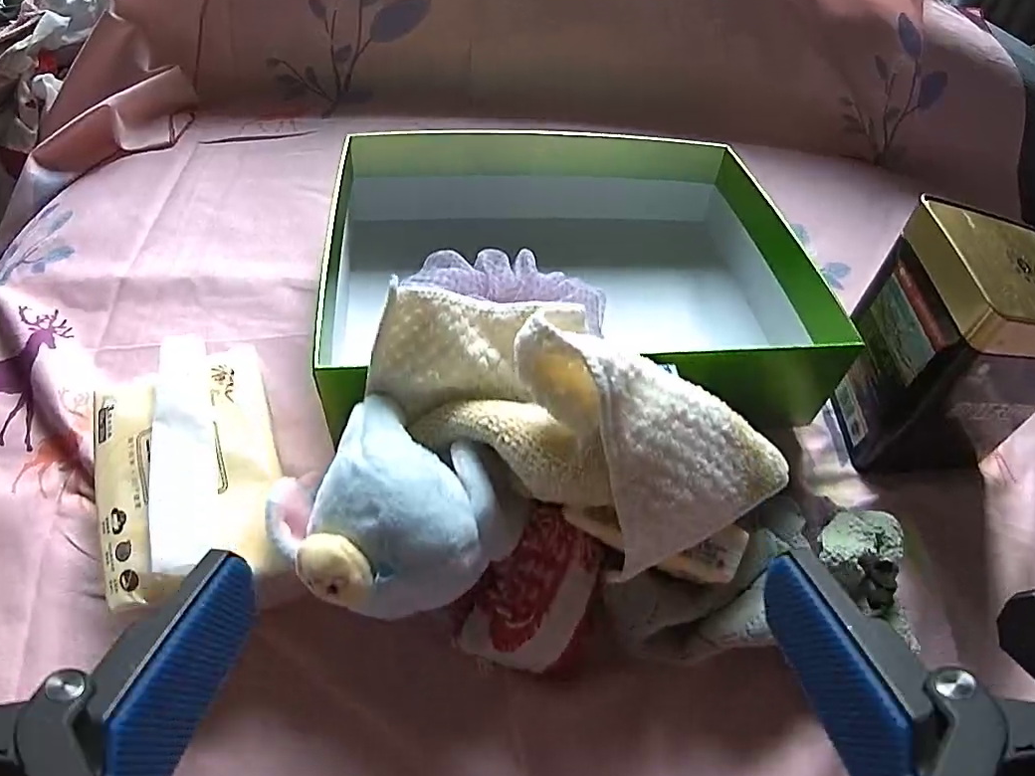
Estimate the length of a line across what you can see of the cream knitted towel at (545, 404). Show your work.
True size ≈ 15.2 cm
Opposite edges: (388, 297), (724, 526)
Size in pixels = √((724 - 388)² + (526 - 297)²) = 407 px
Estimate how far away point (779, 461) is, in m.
0.237
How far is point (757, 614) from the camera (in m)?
0.224
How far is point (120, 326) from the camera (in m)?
0.328
